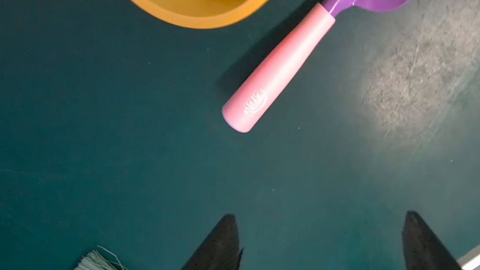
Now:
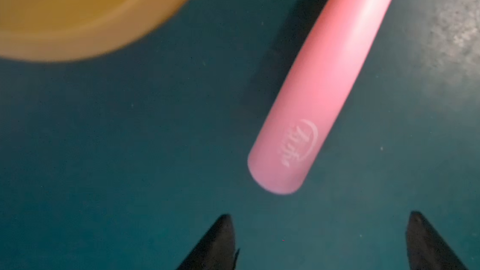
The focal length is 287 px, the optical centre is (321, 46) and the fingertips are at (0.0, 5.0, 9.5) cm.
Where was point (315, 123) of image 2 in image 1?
[267, 94]
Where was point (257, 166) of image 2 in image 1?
[228, 112]
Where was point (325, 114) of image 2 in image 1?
[273, 90]
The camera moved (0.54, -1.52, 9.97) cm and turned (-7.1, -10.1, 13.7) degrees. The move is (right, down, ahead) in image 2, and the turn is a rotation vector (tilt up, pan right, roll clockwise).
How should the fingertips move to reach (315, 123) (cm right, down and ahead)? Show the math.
Match in image 1: (267, 94)
Lens distortion: small
Corrected for the turn = (267, 94) rotated by (7.1, 10.1, -13.7) degrees = (327, 63)
Shift in y = 63 - 123 = -60 px
Pixels from centre = 63 - 46 = 17 px
Depth = (focal length * move down - pixels from centre * move ahead) / shift = (287 * (-1.52) - 17 * 9.97) / (-60) = (-436.24 - 169.49) / (-60) = -605.73 / (-60) = 10.1 cm
Right of the camera ≈ -0.2 cm
Down from the camera ≈ 2.5 cm
Offset = (right, down, depth) - fingertips = (-0.2, 2.5, 10.1) - (0.0, 5.0, 9.5) = (-0.2, -2.5, 0.6) cm
Between the fingers? no
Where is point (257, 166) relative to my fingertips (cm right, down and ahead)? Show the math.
Match in image 1: (228, 112)
Lens distortion: small
Corrected for the turn = (228, 112) rotated by (7.1, 10.1, -13.7) degrees = (295, 87)
Shift in y = 87 - 166 = -79 px
Pixels from centre = 87 - 46 = 41 px
Depth = (focal length * move down - pixels from centre * move ahead) / shift = (287 * (-1.52) - 41 * 9.97) / (-79) = (-436.24 - 408.77) / (-79) = -845.01 / (-79) = 10.7 cm
Right of the camera ≈ -2.4 cm
Down from the camera ≈ 4.2 cm
Offset = (right, down, depth) - fingertips = (-2.4, 4.2, 10.7) - (0.0, 5.0, 9.5) = (-2.4, -0.8, 1.2) cm
Between the fingers? maybe
